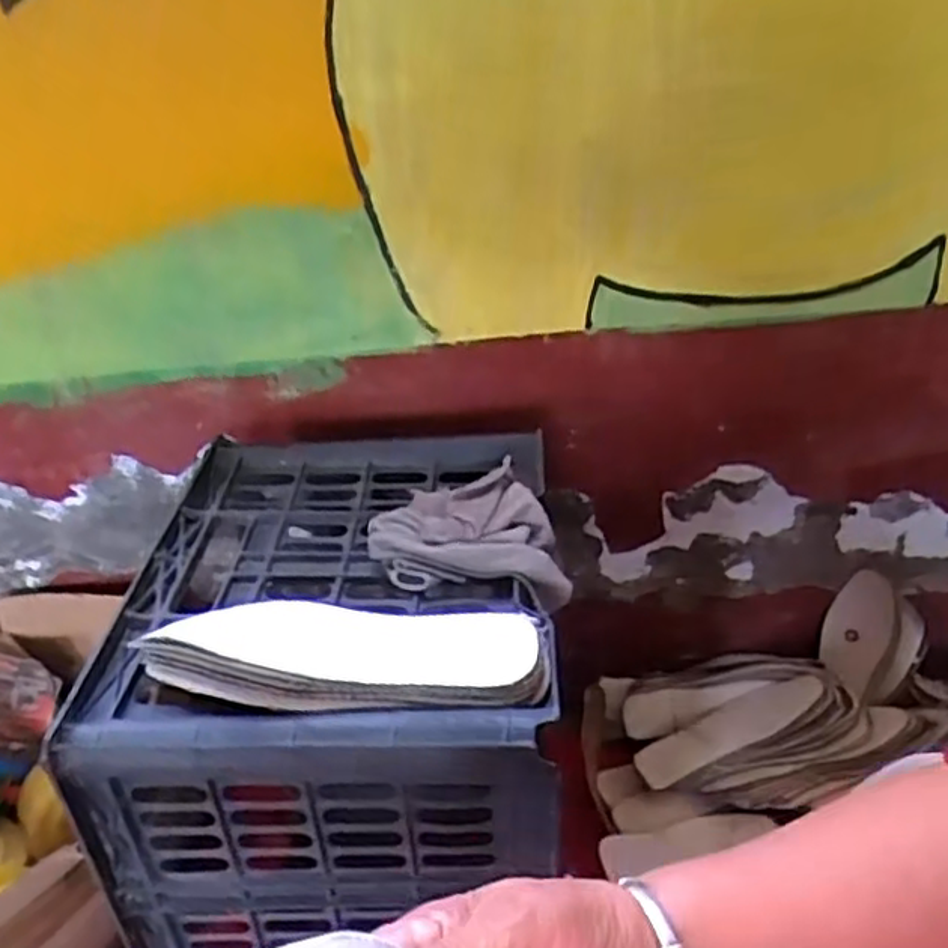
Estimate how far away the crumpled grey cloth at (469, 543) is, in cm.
61.1
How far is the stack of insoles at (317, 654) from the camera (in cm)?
49.9
